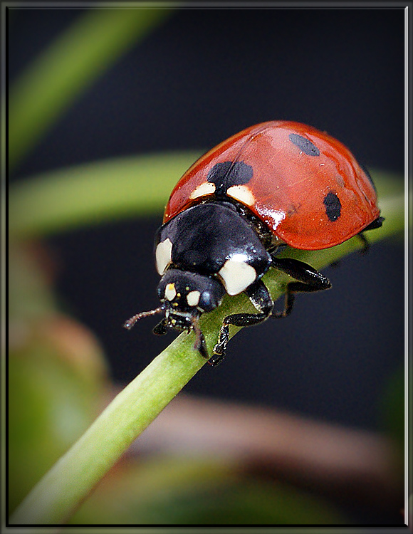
Operator: camera to the green plant stem @ (156, 394) distance pls
I need it in mm.
Robot: 17 mm
Operator: I want to know how far the ladybug @ (256, 223) is from the camera. I need it in mm.
Robot: 22 mm
